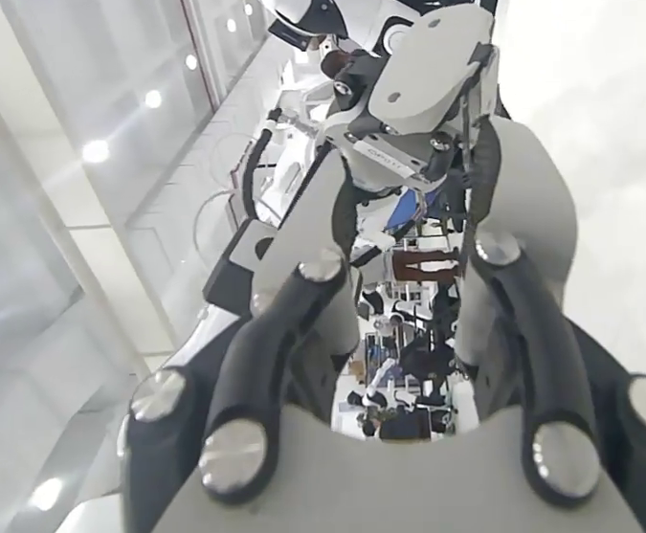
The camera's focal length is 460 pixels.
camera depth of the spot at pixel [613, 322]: 0.29 m
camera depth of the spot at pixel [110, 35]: 4.57 m
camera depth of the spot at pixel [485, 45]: 0.13 m
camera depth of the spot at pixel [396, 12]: 1.52 m
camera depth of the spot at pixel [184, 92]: 5.51 m
